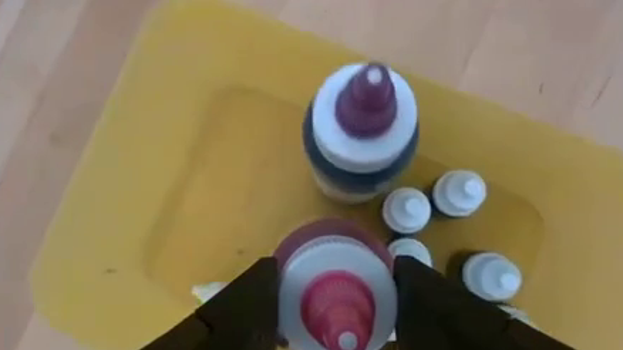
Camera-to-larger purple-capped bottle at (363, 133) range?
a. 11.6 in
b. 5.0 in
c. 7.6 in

b

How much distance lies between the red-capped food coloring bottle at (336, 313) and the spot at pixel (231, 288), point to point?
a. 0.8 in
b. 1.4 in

a

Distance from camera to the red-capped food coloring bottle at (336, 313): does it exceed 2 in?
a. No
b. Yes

b

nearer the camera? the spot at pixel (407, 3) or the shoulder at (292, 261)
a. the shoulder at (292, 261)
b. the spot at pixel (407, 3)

a

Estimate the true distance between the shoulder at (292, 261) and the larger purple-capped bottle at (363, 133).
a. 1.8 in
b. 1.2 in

a

